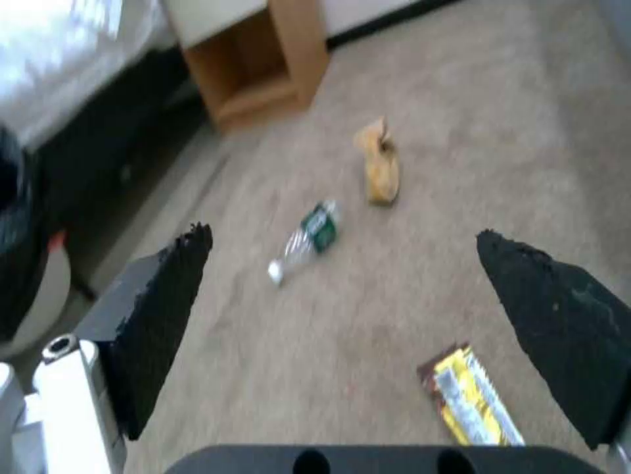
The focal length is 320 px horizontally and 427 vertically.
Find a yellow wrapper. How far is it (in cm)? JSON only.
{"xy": [474, 413], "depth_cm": 37.8}
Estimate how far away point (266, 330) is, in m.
0.594
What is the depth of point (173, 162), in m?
1.322
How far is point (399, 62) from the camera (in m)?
1.036
